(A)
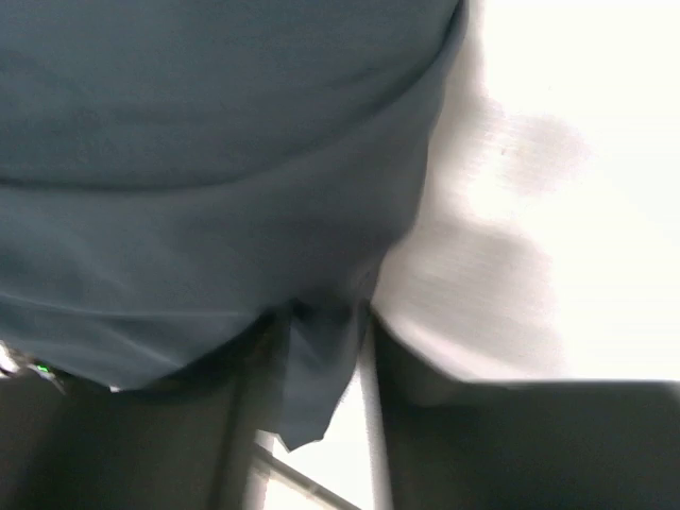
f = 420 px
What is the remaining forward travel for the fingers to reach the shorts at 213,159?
about 4.1 centimetres
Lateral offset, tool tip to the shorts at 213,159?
left: 4.0 centimetres
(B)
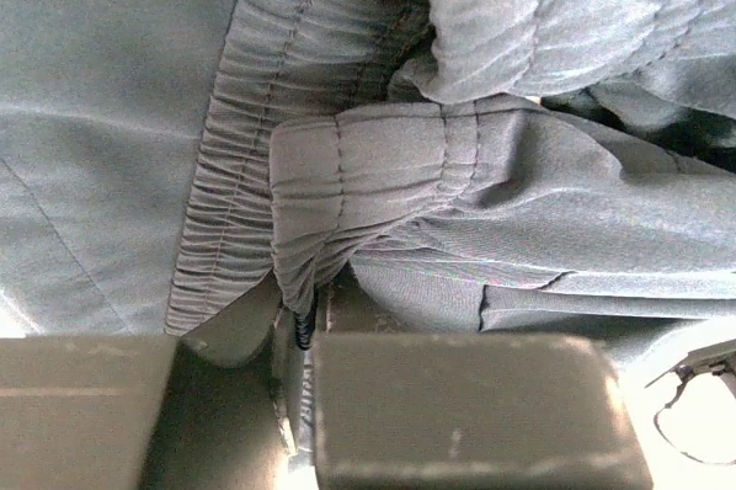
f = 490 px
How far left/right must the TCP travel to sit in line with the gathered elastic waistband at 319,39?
right: 0.3 centimetres
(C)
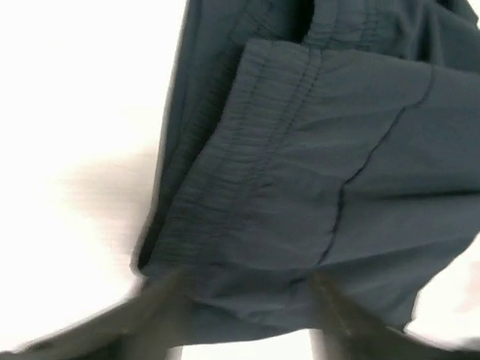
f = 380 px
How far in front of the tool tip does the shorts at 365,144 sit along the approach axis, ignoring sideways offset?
about 10.7 centimetres
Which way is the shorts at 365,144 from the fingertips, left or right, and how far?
right: 6.8 centimetres
